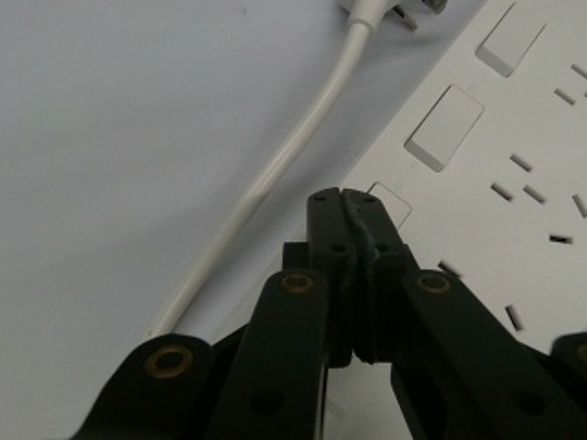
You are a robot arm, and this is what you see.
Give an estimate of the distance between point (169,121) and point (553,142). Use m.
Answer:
Somewhere around 0.13m.
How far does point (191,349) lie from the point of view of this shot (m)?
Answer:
Roughly 0.06m from the viewpoint.
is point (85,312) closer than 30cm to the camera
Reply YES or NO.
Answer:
YES
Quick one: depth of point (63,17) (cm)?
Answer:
Point (63,17) sits about 15cm away.
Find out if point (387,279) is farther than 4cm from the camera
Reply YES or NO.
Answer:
YES
